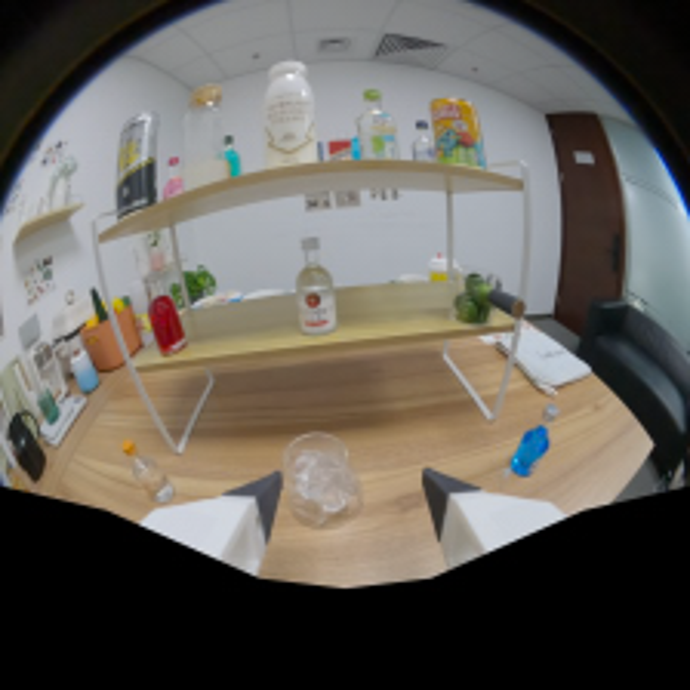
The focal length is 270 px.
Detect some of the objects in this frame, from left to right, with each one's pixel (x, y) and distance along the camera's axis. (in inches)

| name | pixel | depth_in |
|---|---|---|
| clear bottle with orange cap | [146, 472] | 8.8 |
| red bottle | [164, 318] | 10.0 |
| clear glass liquor bottle | [315, 294] | 10.1 |
| clear glass cup | [321, 485] | 8.9 |
| clear bottle with green cap | [377, 133] | 7.5 |
| two-tier wooden shelf | [389, 312] | 12.8 |
| blue bottle | [534, 445] | 9.2 |

